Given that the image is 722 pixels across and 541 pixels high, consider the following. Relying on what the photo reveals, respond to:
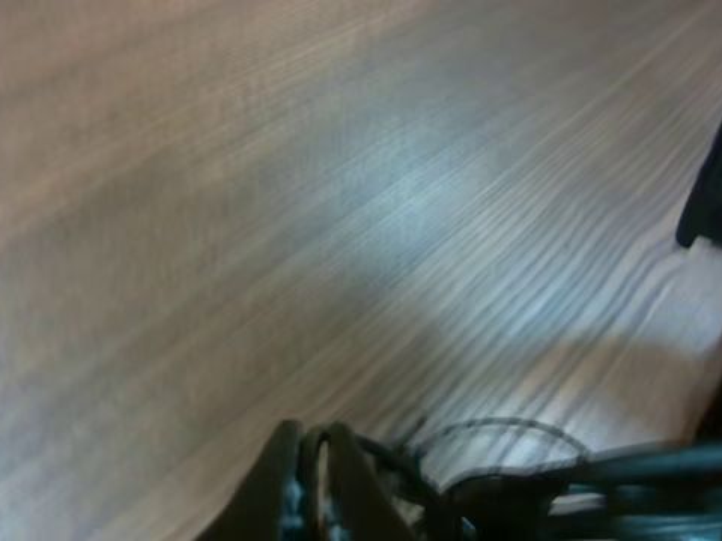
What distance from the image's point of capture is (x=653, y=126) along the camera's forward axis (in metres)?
0.417

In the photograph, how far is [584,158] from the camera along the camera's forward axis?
0.370 metres

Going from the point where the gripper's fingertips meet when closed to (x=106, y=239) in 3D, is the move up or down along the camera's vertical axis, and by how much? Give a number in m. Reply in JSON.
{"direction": "up", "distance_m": 0.048}

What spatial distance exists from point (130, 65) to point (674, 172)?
0.414 metres

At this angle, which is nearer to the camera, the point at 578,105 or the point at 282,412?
the point at 282,412

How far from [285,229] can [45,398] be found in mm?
132

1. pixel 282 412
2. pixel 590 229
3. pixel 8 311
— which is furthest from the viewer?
pixel 590 229

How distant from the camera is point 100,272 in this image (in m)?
0.206

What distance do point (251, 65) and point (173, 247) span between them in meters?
0.111

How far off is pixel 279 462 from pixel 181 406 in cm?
15.7

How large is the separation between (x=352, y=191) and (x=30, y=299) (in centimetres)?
16.6

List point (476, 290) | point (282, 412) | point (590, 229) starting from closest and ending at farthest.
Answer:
point (282, 412)
point (476, 290)
point (590, 229)

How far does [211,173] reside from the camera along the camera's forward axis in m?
0.238

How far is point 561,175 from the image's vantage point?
35.5 cm

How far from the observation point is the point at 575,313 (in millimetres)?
336

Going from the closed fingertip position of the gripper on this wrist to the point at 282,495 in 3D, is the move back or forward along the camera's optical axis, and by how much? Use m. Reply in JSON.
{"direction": "back", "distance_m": 0.028}

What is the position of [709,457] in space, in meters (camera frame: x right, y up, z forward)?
(0.074, -0.040, 0.110)

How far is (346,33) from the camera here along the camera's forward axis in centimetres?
29.3

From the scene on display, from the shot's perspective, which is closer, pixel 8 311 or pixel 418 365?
pixel 8 311

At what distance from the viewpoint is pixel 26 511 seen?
178mm

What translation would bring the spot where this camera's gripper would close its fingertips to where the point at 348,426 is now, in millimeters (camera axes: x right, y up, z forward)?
(2, -44, 150)

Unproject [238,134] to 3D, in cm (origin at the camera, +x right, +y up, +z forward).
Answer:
(-6.4, 7.1, 24.9)

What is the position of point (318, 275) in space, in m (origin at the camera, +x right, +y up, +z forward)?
(-0.023, -0.003, 0.254)

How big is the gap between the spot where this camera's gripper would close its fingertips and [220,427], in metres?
0.140

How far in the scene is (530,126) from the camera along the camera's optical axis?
13.78 inches

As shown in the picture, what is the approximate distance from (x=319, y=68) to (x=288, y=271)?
0.400 ft
